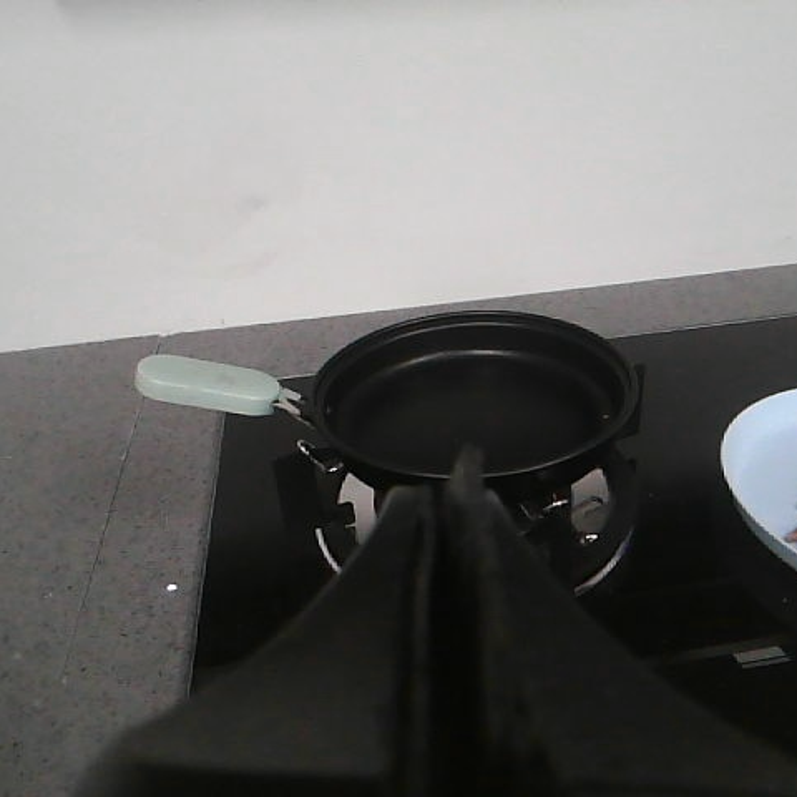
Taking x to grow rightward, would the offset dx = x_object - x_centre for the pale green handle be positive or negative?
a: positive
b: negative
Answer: b
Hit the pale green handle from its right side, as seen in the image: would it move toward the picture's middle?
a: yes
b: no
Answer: b
